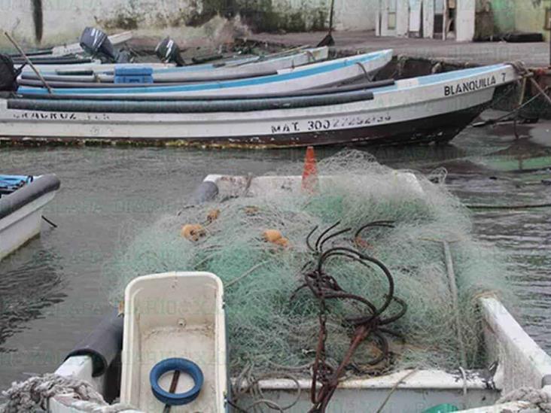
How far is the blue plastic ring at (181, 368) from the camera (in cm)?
416.4
